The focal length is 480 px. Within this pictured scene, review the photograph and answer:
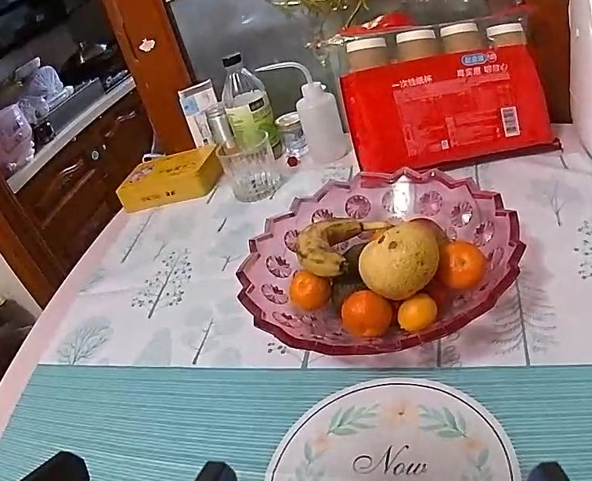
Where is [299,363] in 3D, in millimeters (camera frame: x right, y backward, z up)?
(2, -450, -118)

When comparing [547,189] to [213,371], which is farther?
[547,189]

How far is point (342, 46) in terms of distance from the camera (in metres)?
0.629

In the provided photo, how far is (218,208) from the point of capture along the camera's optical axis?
750mm

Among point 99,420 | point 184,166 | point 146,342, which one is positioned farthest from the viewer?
point 184,166

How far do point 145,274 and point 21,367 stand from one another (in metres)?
0.233

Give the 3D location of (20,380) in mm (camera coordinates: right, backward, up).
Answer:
(-397, -575, -170)

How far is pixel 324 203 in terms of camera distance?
1.836ft

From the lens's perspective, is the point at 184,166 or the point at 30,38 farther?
the point at 30,38

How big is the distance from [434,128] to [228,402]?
43.6 cm

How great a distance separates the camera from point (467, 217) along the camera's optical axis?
1.594ft

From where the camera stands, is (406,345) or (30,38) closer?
(406,345)

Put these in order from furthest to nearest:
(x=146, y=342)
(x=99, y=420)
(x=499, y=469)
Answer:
(x=146, y=342) > (x=99, y=420) > (x=499, y=469)

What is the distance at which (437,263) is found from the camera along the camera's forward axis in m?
0.389

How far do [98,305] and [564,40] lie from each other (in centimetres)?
81.3

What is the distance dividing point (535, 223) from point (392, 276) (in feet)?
0.808

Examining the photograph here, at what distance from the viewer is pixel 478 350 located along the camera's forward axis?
398mm

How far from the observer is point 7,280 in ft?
4.682

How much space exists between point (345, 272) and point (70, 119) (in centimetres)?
163.6

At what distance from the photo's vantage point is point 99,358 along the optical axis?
55.1 centimetres

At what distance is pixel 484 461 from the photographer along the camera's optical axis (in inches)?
12.35

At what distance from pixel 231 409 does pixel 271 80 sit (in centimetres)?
56.2

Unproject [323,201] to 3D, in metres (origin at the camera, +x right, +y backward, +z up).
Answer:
(0.031, -0.561, 0.046)
